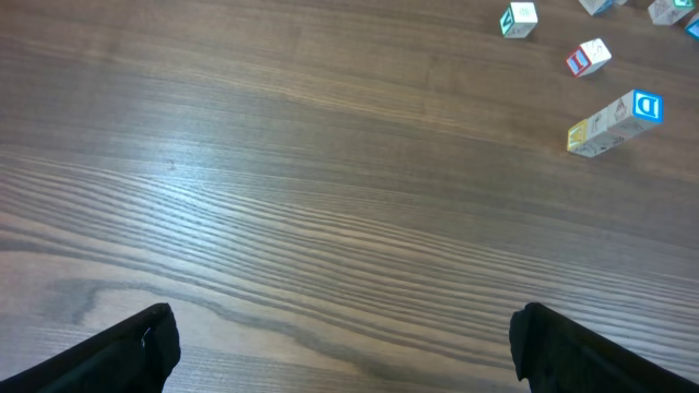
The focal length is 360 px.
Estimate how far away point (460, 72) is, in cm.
43.5
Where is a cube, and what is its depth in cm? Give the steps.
Location: (518, 21)
Edges: (500, 20), (536, 20)
Size in pixels = 536 - 500 = 36 px
True size: about 4.2 cm
Distance from the camera = focal length * true size / size in pixels = 360 * 4.2 / 36 = 42.0 cm
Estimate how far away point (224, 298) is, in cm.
34.3
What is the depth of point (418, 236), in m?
0.376
